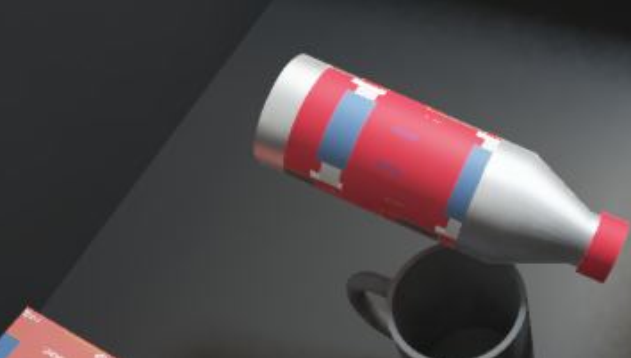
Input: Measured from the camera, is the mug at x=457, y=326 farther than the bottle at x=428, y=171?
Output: Yes
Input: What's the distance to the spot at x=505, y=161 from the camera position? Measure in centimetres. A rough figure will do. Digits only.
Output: 38
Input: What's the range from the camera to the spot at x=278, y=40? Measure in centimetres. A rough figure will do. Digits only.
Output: 68
